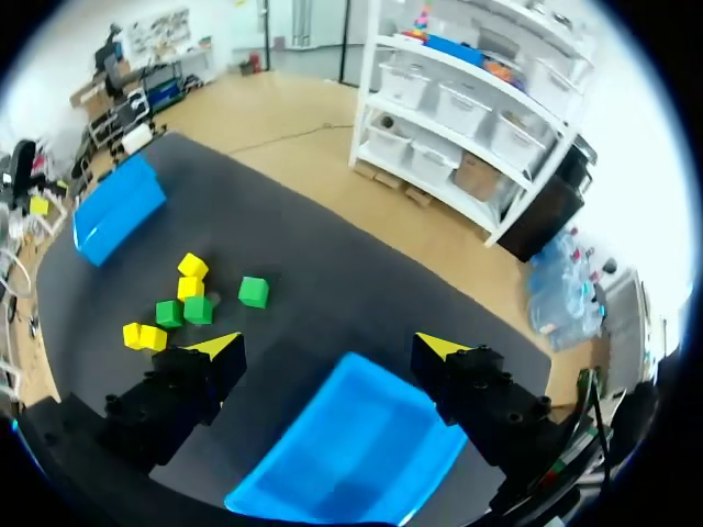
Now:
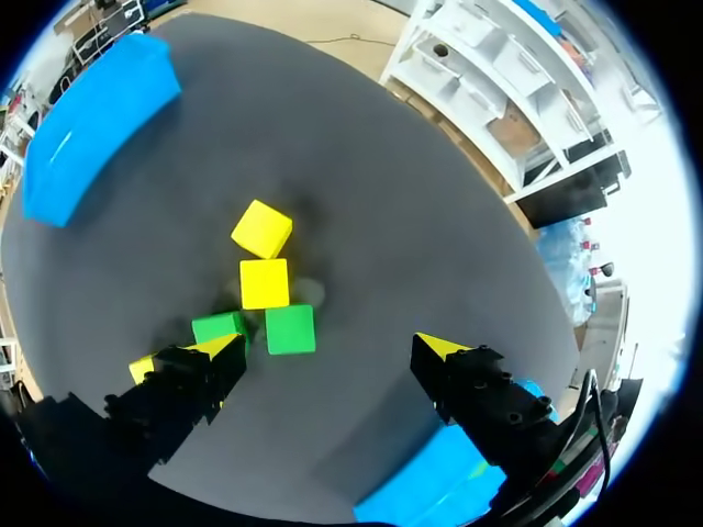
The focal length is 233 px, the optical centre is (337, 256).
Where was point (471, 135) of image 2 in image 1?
[437, 193]
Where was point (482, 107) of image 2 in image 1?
[437, 163]
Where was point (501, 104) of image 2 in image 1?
[455, 154]
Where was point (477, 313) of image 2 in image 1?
[327, 314]
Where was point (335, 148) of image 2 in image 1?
[237, 229]
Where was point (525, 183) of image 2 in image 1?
[501, 222]
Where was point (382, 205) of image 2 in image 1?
[257, 254]
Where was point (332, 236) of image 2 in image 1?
[229, 272]
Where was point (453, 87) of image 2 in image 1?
[409, 153]
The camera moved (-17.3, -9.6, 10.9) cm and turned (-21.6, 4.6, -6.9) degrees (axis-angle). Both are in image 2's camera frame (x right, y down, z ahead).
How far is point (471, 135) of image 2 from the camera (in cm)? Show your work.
In image 1: (437, 193)
Lens distortion: too large to triangulate
Depth by eye ≈ 100.8 cm
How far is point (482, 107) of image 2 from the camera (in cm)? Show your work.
In image 1: (437, 163)
Lens distortion: too large to triangulate
Depth by eye ≈ 83.7 cm
